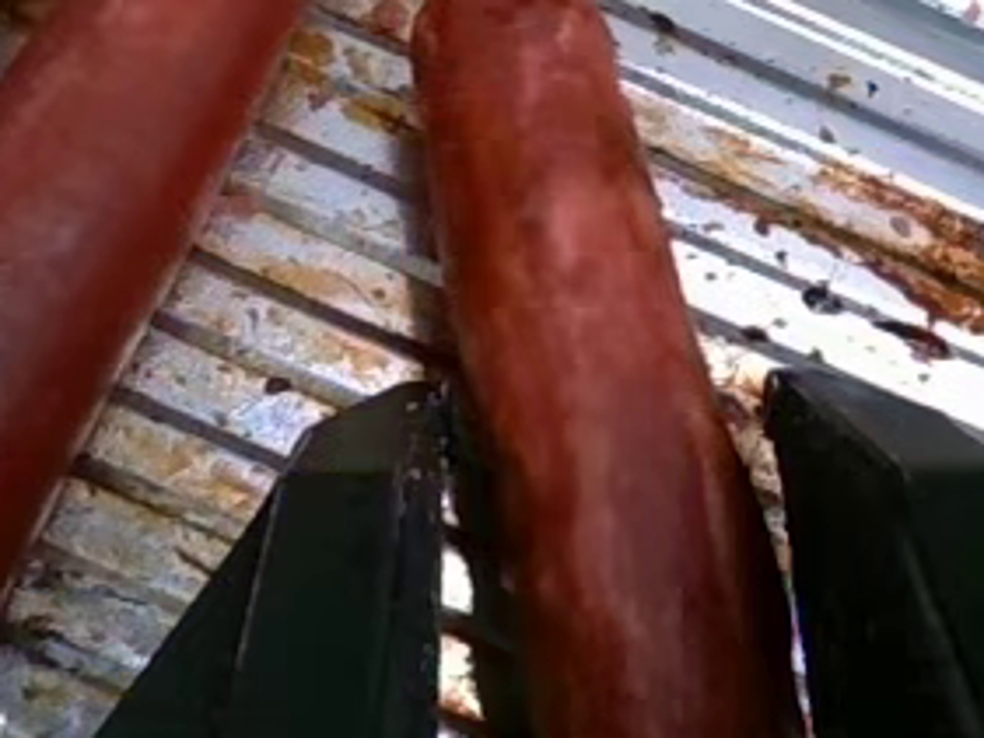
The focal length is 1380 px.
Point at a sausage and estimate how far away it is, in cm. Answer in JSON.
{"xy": [621, 554], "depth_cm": 8.9}
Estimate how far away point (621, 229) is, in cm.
10.2
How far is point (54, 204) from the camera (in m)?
0.094
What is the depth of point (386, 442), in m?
0.088
